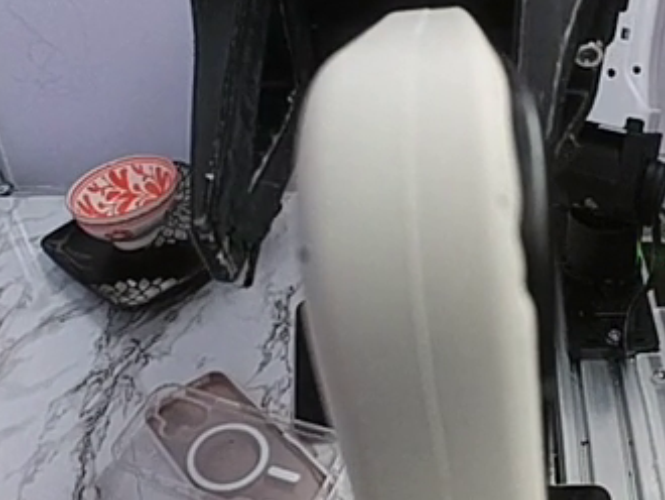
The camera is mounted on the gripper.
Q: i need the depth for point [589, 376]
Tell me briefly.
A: Close to 18.0 in.
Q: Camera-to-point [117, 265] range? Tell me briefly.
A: Estimated at 25.0 in.
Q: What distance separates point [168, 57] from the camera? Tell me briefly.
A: Point [168, 57] sits about 29.5 in away.
